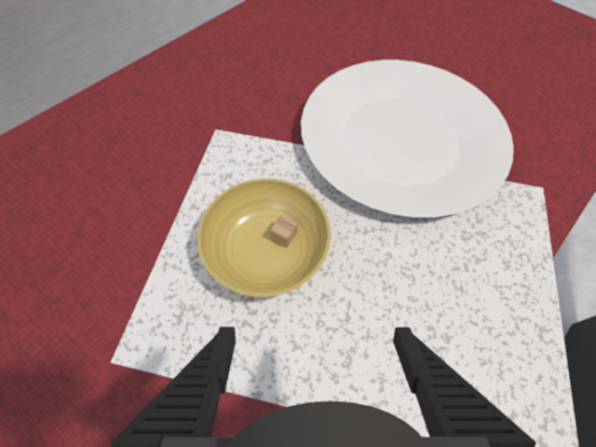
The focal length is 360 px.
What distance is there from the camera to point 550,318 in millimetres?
317

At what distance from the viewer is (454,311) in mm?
318

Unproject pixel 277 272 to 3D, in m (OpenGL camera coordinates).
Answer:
(-0.019, -0.044, -0.330)

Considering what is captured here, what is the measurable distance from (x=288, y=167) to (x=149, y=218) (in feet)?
0.500

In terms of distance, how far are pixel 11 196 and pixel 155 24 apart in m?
0.449

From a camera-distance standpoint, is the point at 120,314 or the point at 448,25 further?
the point at 448,25

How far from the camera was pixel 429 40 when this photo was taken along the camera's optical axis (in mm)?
511

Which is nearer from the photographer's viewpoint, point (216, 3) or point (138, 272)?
point (138, 272)

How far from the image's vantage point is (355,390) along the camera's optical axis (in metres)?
0.286

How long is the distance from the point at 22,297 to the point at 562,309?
1224 millimetres

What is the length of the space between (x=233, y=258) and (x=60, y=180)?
213mm

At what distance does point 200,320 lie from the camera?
312 mm

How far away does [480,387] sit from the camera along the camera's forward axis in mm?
288

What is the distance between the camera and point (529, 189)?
1.261 feet

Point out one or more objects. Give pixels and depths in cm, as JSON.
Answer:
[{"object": "bowl", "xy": [250, 242], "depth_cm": 34.5}, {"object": "block", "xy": [283, 231], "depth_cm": 32.9}, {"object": "plate", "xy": [407, 138], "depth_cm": 41.2}]

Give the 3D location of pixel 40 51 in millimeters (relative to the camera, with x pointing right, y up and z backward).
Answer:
(-396, 264, -559)

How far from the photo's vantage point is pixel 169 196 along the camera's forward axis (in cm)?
37.7

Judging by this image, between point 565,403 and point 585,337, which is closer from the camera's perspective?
point 565,403
